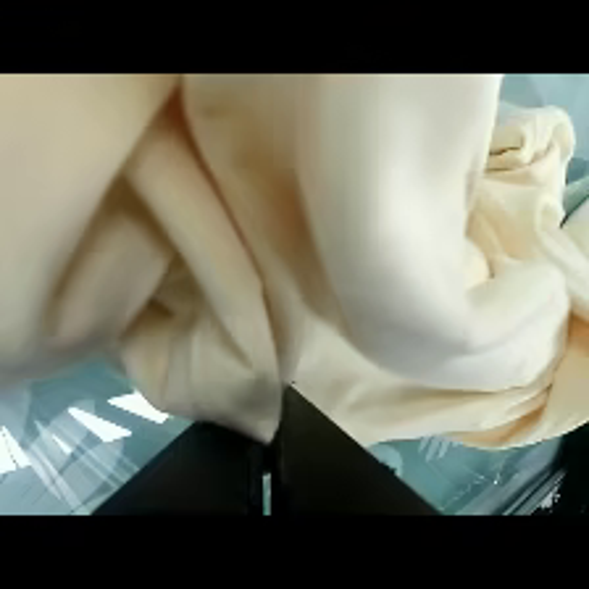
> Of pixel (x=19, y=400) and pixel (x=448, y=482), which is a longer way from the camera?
The more distant is pixel (x=448, y=482).
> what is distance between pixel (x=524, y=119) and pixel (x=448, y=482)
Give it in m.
Approximately 0.252 metres.
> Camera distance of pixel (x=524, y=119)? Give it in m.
Somewhere near 0.271 metres.
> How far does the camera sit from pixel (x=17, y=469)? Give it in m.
Approximately 0.160 metres.
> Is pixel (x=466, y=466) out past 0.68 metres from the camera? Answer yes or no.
no
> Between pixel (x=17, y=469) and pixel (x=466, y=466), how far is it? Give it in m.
Around 0.357 metres, point to point.
